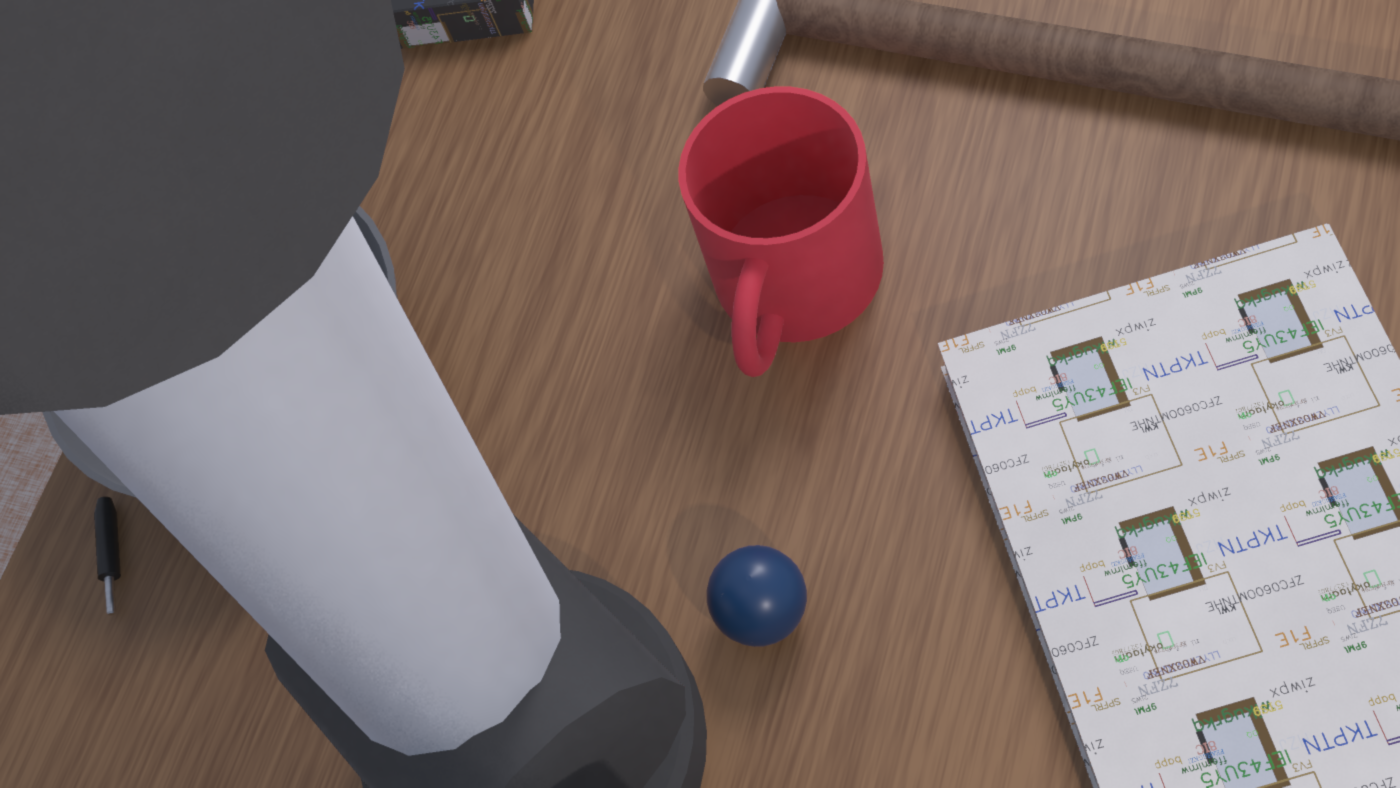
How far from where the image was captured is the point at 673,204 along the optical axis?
2.564ft

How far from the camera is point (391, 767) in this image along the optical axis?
55.1 centimetres

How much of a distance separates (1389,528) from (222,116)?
49.8 centimetres

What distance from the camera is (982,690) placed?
2.142 feet

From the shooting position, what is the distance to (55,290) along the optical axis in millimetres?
272

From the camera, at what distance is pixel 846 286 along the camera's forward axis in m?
0.711

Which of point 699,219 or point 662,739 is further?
point 699,219

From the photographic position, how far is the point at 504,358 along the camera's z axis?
76.1 centimetres

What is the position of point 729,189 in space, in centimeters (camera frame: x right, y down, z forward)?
(1.3, -9.0, 74.3)

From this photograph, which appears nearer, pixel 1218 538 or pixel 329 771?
pixel 1218 538

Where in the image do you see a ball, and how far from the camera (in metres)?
(756, 595), 0.646 metres

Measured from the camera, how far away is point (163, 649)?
2.383 feet

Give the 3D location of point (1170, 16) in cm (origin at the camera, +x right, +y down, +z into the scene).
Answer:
(21.7, -17.4, 77.8)

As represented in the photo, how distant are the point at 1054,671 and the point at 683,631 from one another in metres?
0.148

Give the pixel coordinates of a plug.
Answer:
(107, 549)

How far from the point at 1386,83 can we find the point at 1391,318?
0.103 metres

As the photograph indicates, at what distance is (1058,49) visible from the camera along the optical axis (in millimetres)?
752

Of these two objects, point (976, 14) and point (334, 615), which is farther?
point (976, 14)

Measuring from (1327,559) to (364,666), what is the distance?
364 mm
